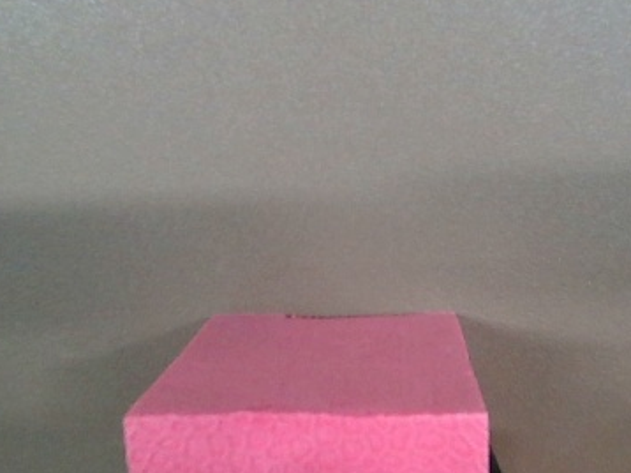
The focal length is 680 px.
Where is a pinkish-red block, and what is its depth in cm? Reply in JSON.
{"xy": [309, 452], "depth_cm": 11.4}
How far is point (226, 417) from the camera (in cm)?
11.4
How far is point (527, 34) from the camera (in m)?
0.16
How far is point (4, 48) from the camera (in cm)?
16.2
